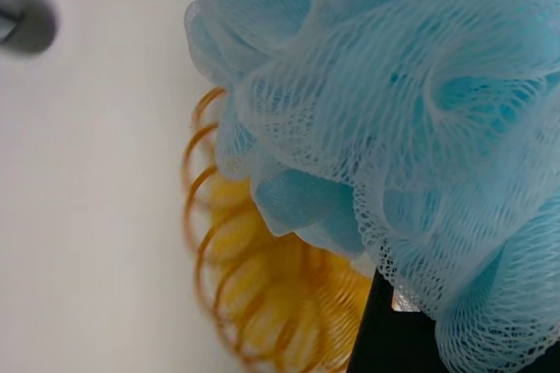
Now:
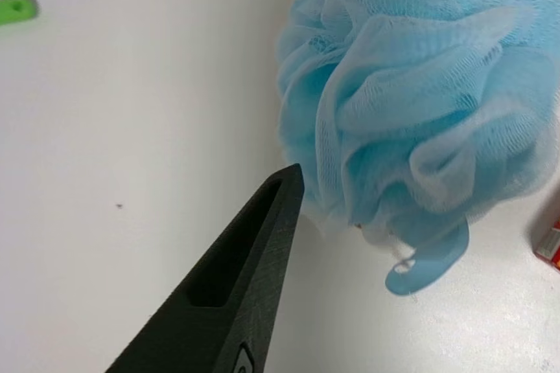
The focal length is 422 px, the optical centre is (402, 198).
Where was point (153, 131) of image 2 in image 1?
[88, 309]
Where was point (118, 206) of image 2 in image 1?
out of view
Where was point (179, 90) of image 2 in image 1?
[105, 267]
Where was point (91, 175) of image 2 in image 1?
[37, 359]
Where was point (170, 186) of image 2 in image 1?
[113, 355]
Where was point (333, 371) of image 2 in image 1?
out of view
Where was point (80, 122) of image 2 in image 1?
[18, 313]
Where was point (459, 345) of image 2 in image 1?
out of view
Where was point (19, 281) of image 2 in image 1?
out of view
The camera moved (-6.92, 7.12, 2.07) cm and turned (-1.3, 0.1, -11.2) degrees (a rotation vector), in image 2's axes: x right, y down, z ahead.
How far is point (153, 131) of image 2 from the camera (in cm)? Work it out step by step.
In image 1: (88, 309)
Lens distortion: small
Corrected for the turn = (88, 309) rotated by (1.3, -0.1, 11.2) degrees = (74, 236)
Shift in y = 236 - 131 = 105 px
Pixels from centre = 236 - 198 = 38 px
Depth = (focal length * move down - pixels from centre * move ahead) / shift = (422 * 7.12 - 38 * 2.07) / 105 = (3004.64 - 78.66) / 105 = 2925.98 / 105 = 27.9 cm
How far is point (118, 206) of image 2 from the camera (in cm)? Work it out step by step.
In image 1: out of view, so can't triangulate
Estimated depth: about 27.9 cm
